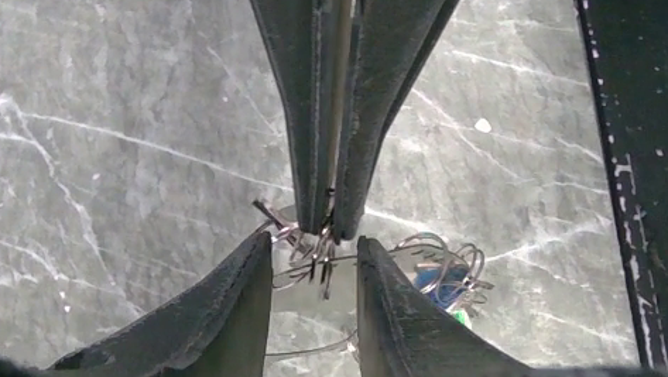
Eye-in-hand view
Which sits in front relative to the camera, the spot at pixel [116, 318] or the spot at pixel [410, 41]? -> the spot at pixel [410, 41]
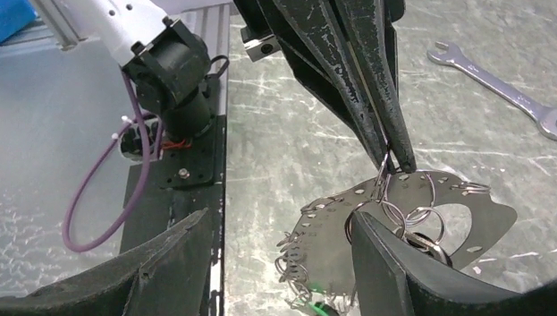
Which sits in front relative to the camera, the spot at pixel [451, 21] or the spot at pixel [187, 206]? -> the spot at pixel [187, 206]
